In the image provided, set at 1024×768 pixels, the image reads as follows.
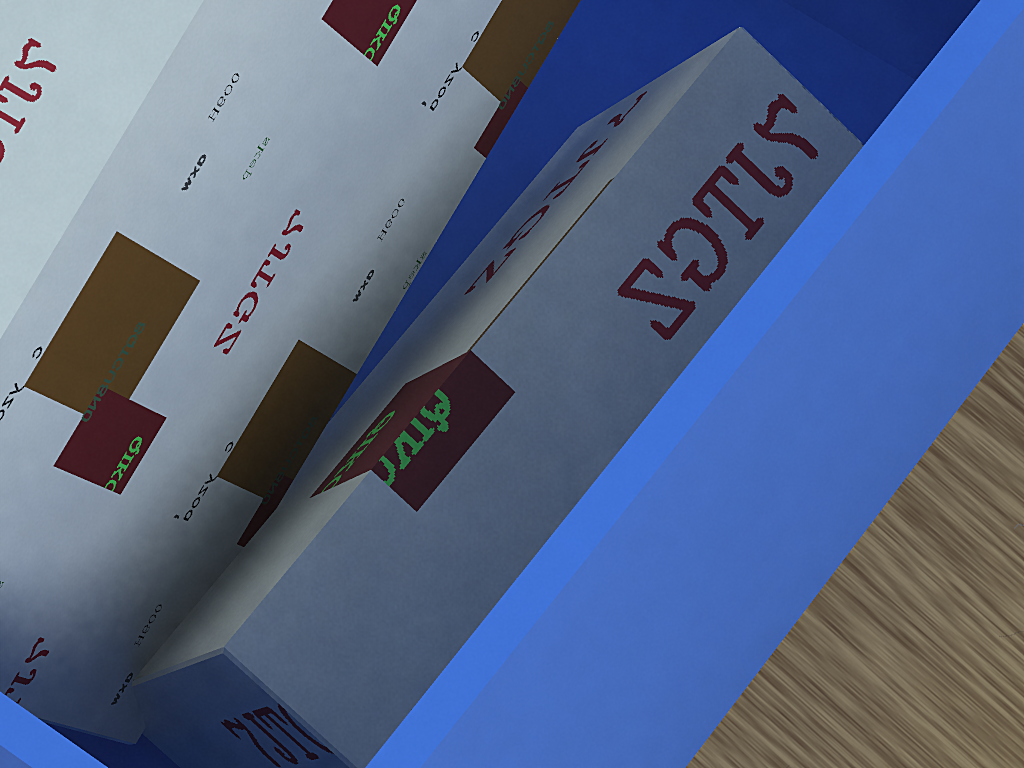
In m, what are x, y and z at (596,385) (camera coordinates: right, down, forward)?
(0.017, 0.000, 0.752)

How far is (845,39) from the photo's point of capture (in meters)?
0.89

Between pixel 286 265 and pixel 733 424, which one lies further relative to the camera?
pixel 286 265

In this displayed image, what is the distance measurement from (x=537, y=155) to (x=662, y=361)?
0.421ft

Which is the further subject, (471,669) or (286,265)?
(286,265)

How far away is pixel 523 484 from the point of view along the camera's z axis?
74.3 cm

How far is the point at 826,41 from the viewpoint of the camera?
2.915 feet

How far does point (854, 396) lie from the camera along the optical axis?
2.462ft

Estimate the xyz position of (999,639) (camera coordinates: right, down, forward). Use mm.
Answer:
(105, 55, 821)

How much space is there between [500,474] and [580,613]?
0.09 metres

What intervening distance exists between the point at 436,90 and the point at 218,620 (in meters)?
0.11

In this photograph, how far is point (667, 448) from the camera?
653 mm

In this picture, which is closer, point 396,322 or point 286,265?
point 286,265

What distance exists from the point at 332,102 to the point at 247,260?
1.34 inches

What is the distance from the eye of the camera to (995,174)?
0.75 metres

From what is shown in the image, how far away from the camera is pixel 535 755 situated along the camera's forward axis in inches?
27.11

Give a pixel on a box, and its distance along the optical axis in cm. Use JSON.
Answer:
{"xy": [494, 417], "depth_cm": 74.3}

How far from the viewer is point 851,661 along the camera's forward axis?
81.9 centimetres
